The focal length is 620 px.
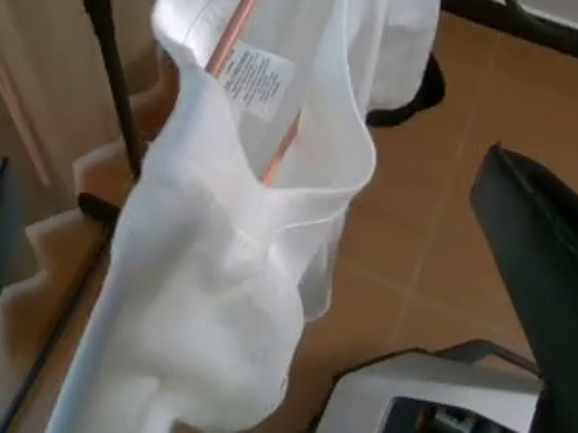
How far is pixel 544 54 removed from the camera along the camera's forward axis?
70.45 inches

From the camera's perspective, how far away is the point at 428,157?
1.615 m

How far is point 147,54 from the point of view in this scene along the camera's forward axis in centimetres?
145.9

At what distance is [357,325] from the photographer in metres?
1.417

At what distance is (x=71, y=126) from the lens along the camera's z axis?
52.08 inches

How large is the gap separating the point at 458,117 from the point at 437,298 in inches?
19.66

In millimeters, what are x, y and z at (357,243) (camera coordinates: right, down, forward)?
(151, 60, 1495)

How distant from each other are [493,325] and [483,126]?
520mm

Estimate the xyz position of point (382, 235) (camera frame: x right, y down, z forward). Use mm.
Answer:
(210, 43, 1512)

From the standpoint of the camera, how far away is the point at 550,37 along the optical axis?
1.753 meters

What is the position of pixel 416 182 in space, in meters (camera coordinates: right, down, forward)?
(0.302, -0.086, 1.581)

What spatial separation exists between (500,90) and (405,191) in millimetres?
416

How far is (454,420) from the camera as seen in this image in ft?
3.951

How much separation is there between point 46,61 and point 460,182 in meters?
1.006

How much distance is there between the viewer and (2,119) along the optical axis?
3.258 ft

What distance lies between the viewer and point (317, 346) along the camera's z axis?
138.3 cm
